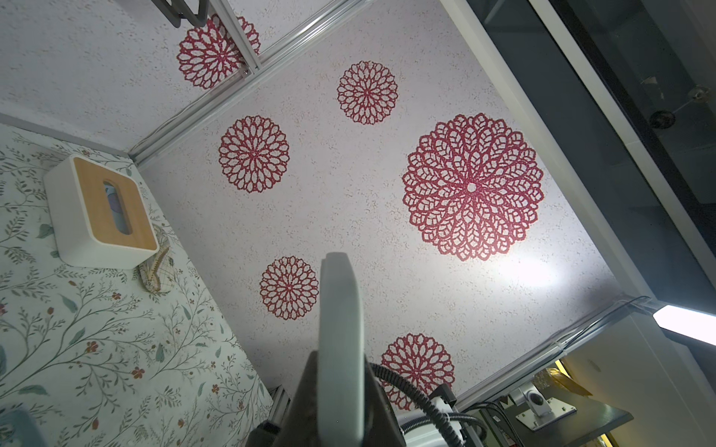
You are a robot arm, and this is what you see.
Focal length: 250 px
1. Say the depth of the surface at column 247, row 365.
638 millimeters
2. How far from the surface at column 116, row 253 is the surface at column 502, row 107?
944 millimeters
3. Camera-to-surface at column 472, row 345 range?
704 millimeters
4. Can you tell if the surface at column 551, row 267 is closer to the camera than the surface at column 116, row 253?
no
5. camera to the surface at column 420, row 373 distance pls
708 millimeters
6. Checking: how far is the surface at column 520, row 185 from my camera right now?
696 millimeters
